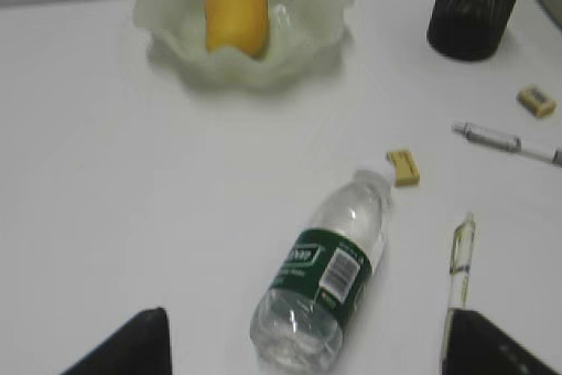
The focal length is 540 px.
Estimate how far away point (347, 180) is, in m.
0.469
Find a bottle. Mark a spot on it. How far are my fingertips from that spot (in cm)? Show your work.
Where the fingertips would meet: at (307, 363), depth ≈ 12.0 cm
Bottle: at (306, 308), depth ≈ 33.1 cm
Forward = object depth − fingertip depth = 33.1 − 12.0 = 21.1 cm
Right of the fingertips ≈ 0.4 cm
Down from the fingertips ≈ 2.9 cm
Total distance = √(forward² + right² + down²) = √(21.1² + 0.4² + 2.9²) = 21.3 cm
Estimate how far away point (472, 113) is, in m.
0.529
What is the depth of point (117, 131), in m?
0.493
